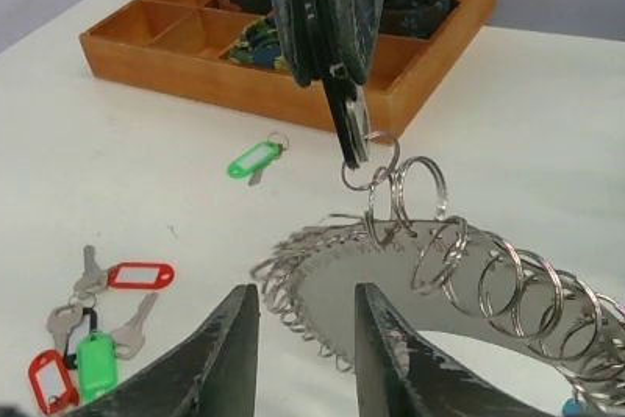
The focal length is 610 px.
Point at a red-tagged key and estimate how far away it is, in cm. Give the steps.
Location: (153, 277)
Endpoints: (110, 276), (174, 276)
Size in the image = 174 - 110 = 64 px
True size ~ 4.6 cm
Depth = focal length * true size / size in the image = 610 * 4.6 / 64 = 43.8 cm
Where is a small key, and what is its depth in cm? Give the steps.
Location: (66, 319)
Endpoints: (53, 343), (72, 304)
Size in the image = sqrt((72 - 53)**2 + (343 - 304)**2) = 43 px
True size ~ 2.9 cm
Depth = focal length * true size / size in the image = 610 * 2.9 / 43 = 41.1 cm
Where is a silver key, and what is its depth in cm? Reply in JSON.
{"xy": [128, 336], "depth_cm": 38.7}
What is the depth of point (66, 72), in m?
0.67
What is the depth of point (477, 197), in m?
0.44
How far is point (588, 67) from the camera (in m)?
0.55
